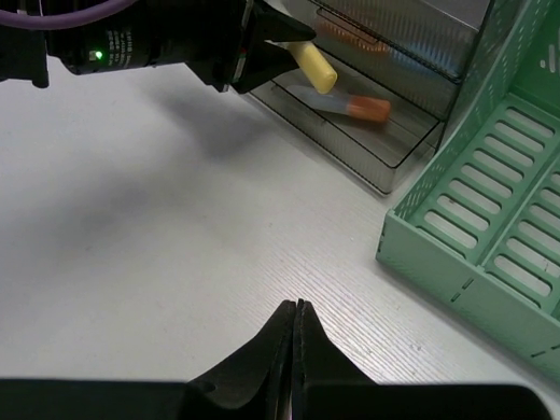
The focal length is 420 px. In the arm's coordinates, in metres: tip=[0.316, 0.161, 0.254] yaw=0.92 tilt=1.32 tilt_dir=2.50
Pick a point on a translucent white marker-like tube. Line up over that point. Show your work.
Translucent white marker-like tube: pixel (365, 108)
Spot straight below the gripper: (317, 397)
Gap right in the picture ~ 0.051 m
Gap up in the picture ~ 0.293 m
Picture right, in the arm's axes = (cos(yaw), sin(yaw)) = (cos(0.92), sin(0.92)) = (0.606, 0.796)
Picture up, in the arm's axes = (-sin(yaw), cos(yaw)) = (-0.796, 0.606)
Move = gap right * picture right + gap up * picture up = 0.051 * (0.606, 0.796) + 0.293 * (-0.796, 0.606) = (-0.202, 0.218) m
New position = tip + move = (0.316, 0.161) + (-0.202, 0.218) = (0.114, 0.379) m
Distance to move = sqrt((-0.202)**2 + 0.218**2) = 0.297 m
Lined up before the move (within 0.02 m)? 0.297 >= 0.02, so no
